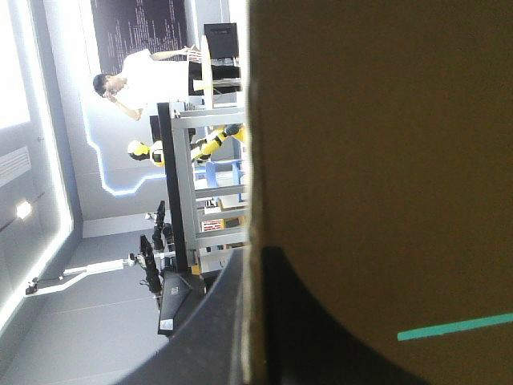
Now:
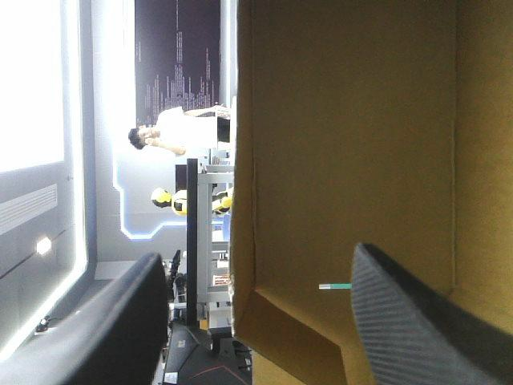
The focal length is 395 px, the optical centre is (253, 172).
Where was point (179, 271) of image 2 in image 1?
[166, 221]
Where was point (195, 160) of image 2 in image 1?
[167, 104]
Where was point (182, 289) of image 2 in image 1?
[171, 239]
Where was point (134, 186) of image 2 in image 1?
[109, 141]
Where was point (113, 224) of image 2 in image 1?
[94, 182]
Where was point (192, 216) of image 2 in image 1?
[171, 165]
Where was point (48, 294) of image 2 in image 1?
[37, 257]
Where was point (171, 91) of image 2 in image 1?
[135, 37]
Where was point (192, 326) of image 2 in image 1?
[184, 273]
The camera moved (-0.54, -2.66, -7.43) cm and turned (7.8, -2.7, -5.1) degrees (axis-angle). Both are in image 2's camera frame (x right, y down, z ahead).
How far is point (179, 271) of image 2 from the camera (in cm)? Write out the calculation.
In image 1: (166, 221)
Lens distortion: small
With the camera's turn undone = (166, 221) rotated by (-7.8, 2.7, 5.1) degrees = (177, 269)
Disparity in x = 177 - 179 = -2 px, too small to triangulate
Depth by eye ≈ 246.9 cm
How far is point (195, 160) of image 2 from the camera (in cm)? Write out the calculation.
In image 1: (167, 104)
Lens distortion: small
With the camera's turn undone = (167, 104) rotated by (-7.8, 2.7, 5.1) degrees = (191, 152)
Disparity in y = 152 - 160 = -8 px, too small to triangulate
Depth by eye ≈ 170.2 cm
